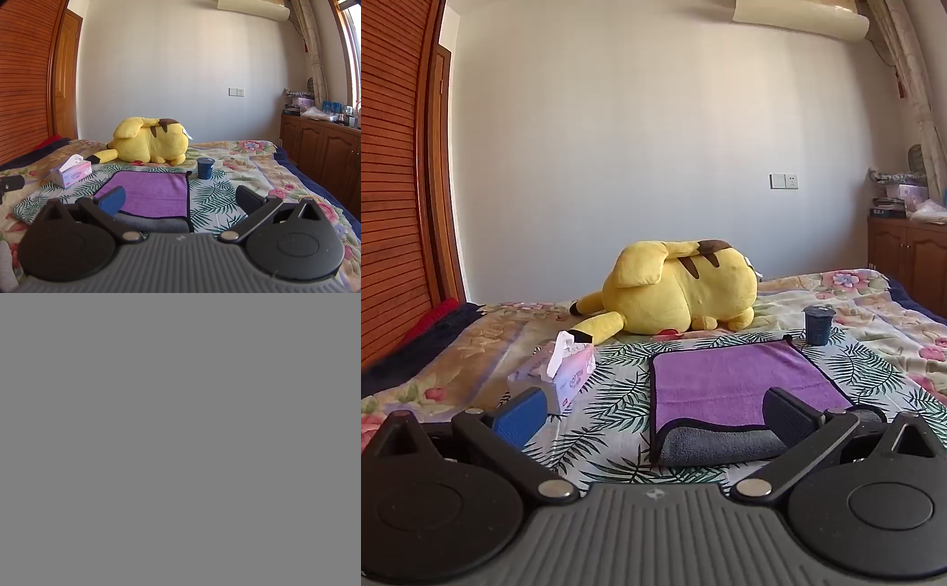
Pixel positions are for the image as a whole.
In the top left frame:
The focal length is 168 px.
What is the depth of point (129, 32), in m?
1.530
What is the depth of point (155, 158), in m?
0.800
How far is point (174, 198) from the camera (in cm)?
45.9
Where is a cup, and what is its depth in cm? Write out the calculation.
Pixel: (205, 168)
Edges: (205, 157), (205, 179)
Size in the image = 179 - 157 = 22 px
Actual size: about 8.0 cm
Distance from the camera = focal length * actual size / size in the image = 168 * 8.0 / 22 = 61.1 cm
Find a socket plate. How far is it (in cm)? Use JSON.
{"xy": [234, 92], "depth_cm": 167.1}
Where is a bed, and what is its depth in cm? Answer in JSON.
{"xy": [259, 167], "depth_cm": 74.9}
